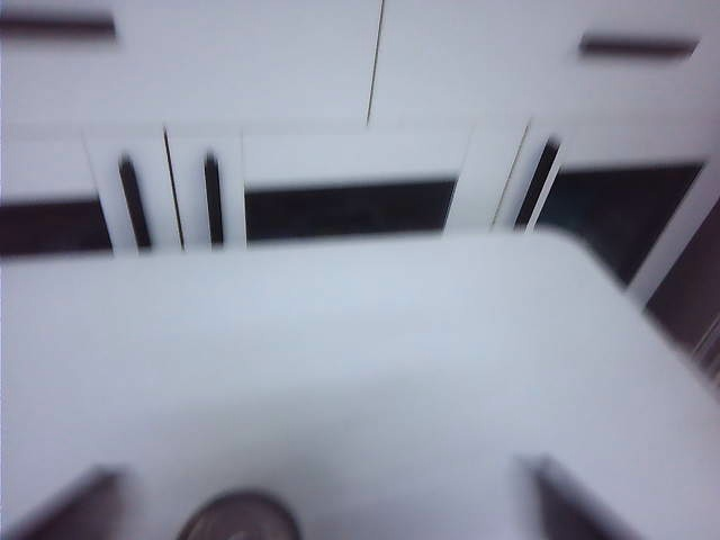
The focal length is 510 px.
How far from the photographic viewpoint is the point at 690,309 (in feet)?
3.01

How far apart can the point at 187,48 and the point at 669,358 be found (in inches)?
20.92

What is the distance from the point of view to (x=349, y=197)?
1.960ft

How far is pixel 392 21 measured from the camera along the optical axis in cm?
47.6

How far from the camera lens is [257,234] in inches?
23.48

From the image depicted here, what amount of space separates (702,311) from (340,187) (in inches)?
27.90

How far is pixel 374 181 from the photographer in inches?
23.33

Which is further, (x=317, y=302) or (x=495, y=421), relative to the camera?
(x=317, y=302)

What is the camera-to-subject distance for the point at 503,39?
52.1cm

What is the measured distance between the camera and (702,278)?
2.878 feet

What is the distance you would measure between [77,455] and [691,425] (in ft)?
1.60

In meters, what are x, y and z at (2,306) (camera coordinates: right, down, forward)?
(-0.320, 0.031, 0.447)

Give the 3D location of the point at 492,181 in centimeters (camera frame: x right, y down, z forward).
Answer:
(15.5, -11.3, 64.6)

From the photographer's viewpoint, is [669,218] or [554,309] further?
[669,218]

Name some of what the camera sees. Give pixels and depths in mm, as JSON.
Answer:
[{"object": "small silver aluminium beer can", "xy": [239, 521], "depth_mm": 227}]

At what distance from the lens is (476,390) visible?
441 mm

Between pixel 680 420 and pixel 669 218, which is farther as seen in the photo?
pixel 669 218

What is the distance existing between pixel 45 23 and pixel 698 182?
0.82 metres
